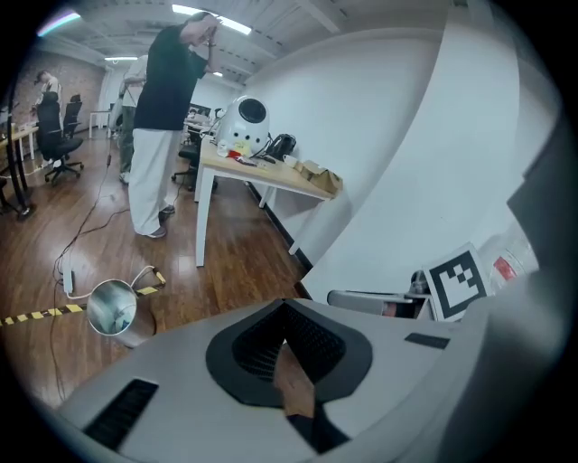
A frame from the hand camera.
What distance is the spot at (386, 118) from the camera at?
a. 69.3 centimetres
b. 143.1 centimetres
a
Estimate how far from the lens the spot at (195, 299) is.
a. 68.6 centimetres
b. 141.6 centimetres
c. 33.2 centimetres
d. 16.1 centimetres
a
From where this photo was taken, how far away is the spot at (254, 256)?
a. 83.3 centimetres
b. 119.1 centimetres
b
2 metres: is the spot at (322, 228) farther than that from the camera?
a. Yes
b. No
b
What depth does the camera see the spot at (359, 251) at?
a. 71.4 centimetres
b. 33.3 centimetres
a
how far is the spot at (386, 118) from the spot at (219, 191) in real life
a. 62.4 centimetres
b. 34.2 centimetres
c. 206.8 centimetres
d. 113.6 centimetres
c
